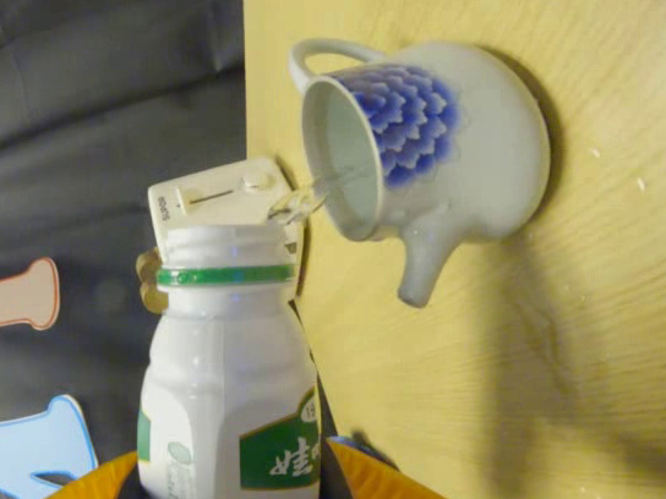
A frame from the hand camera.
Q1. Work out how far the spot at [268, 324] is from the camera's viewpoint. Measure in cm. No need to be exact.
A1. Roughly 10 cm from the viewpoint.

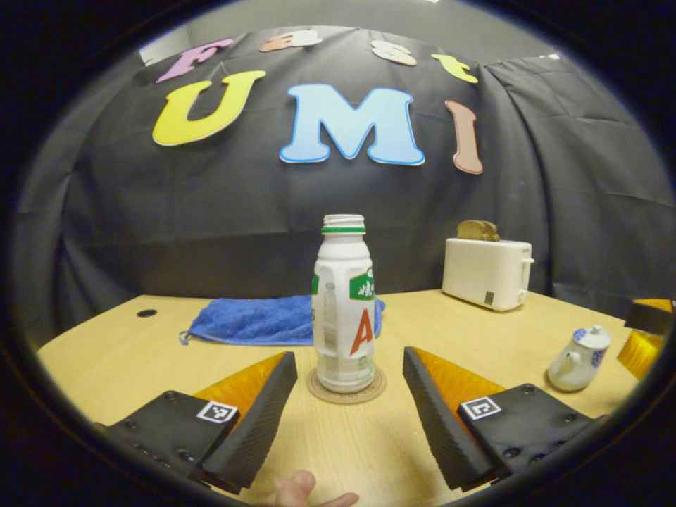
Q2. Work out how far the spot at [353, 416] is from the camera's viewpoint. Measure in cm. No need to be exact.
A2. Roughly 17 cm from the viewpoint.

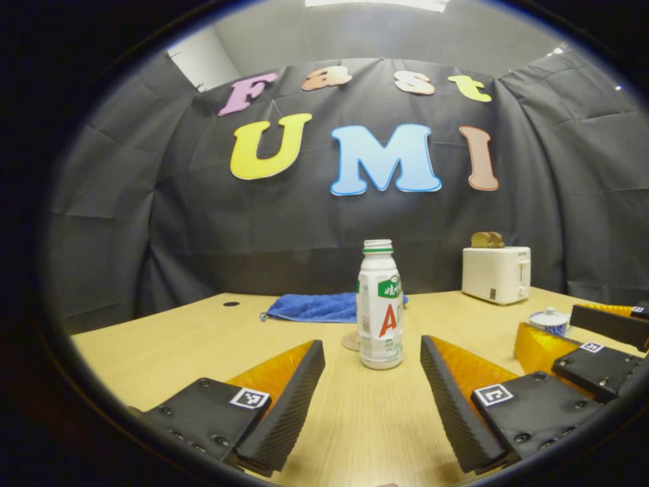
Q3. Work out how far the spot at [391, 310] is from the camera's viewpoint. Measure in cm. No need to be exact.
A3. Roughly 25 cm from the viewpoint.

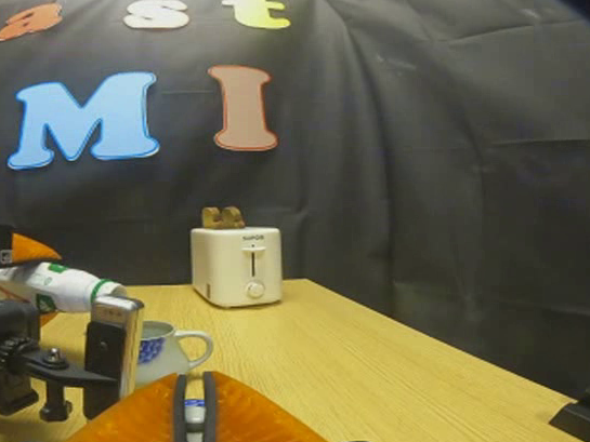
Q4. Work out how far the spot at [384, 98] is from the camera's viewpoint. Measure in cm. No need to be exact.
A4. Roughly 78 cm from the viewpoint.

